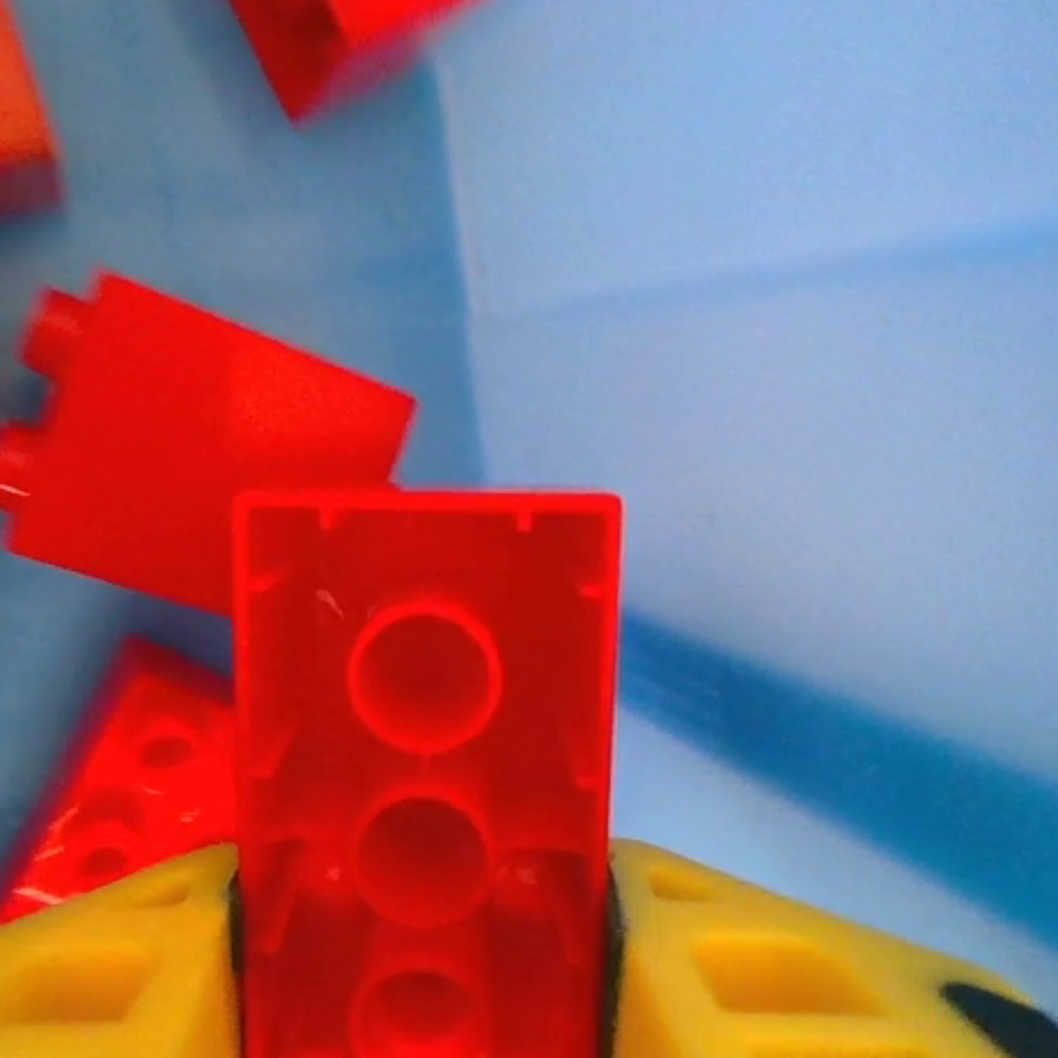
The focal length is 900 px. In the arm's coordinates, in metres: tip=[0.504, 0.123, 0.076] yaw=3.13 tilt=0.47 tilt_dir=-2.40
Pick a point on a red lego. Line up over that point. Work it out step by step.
Red lego: pixel (428, 632)
Going straight down, the gripper lands at: (419, 894)
Gap right in the picture ≈ -0.002 m
Gap up in the picture ≈ 0.030 m
Picture right, in the arm's axes = (cos(yaw), sin(yaw)) = (cos(3.13), sin(3.13)) = (-1.000, 0.012)
Picture up, in the arm's axes = (-sin(yaw), cos(yaw)) = (-0.012, -1.000)
Move = gap right · picture right + gap up · picture up = -0.002 · (-1.000, 0.012) + 0.030 · (-0.012, -1.000) = (0.002, -0.030) m
Target = tip + move = (0.504, 0.123) + (0.002, -0.030) = (0.506, 0.093) m
Length of the move = √(0.002² + (-0.030)²) = 0.030 m
Lined up before moving (within 0.02 m)? 0.030 ≥ 0.02, so no
